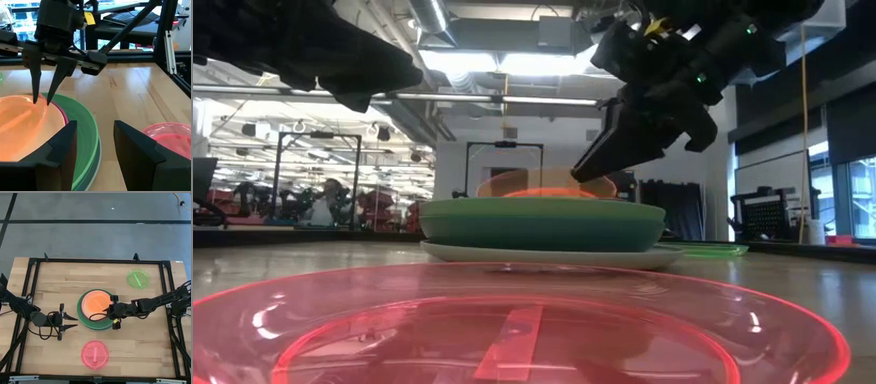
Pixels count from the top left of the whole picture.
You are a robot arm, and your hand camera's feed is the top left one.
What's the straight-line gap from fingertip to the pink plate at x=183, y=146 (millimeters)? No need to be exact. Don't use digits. Two hundred fifty-four millimetres
